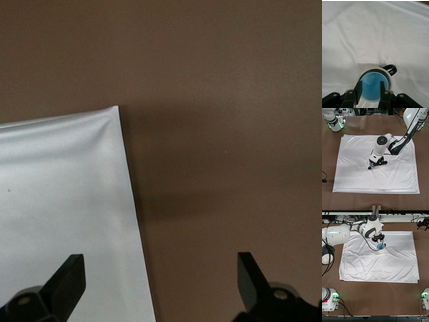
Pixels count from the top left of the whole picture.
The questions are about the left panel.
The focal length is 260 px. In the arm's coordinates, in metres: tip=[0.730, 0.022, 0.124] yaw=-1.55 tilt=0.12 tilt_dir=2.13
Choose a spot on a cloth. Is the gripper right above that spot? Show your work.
Cloth: at (43, 187)
Spot straight below the gripper: (181, 194)
Error right in the image ≈ -0.161 m
Error up in the image ≈ 0.005 m
Image right, in the arm's axes = (cos(yaw), sin(yaw)) = (cos(-1.55), sin(-1.55)) = (0.021, -1.000)
Image up, in the arm's axes = (-sin(yaw), cos(yaw)) = (1.000, 0.021)
Move = error right × image right + error up × image up = -0.161 × (0.021, -1.000) + 0.005 × (1.000, 0.021) = (0.002, 0.161) m
Goal = tip + move = (0.730, 0.022) + (0.002, 0.161) = (0.732, 0.183) m
Length of the move = √(0.002² + 0.161²) = 0.161 m
Lined up (within 0.02 m)? 0.161 ≥ 0.02, so no
